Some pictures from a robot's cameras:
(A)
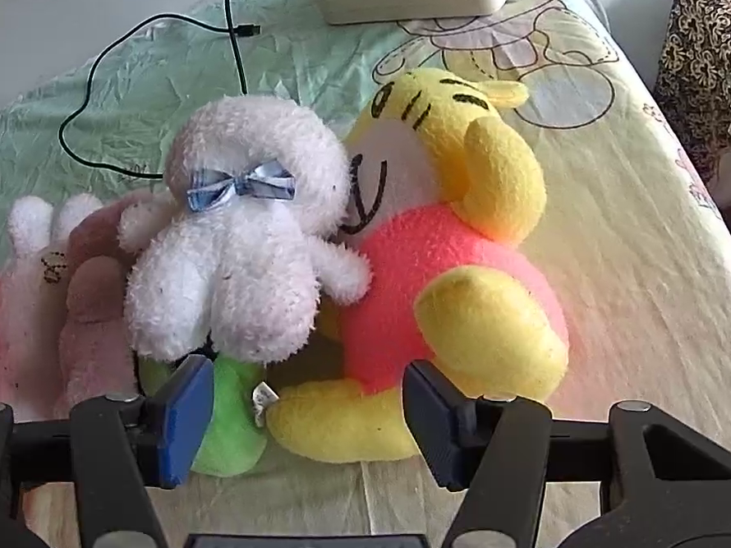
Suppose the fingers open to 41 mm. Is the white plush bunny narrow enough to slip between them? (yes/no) No
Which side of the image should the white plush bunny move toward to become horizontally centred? Right
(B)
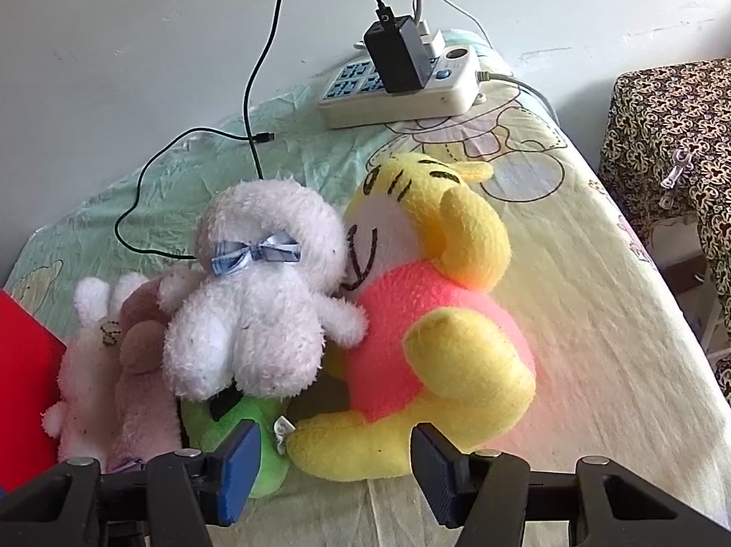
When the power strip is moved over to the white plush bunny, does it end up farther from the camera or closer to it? Closer
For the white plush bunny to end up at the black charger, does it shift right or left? Right
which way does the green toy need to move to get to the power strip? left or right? Right
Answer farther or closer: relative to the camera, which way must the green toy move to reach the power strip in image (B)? Farther
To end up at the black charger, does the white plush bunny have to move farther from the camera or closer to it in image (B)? Farther
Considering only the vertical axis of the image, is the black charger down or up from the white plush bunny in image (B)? Up
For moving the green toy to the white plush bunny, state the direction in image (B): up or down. Up
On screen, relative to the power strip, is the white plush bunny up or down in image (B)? Down
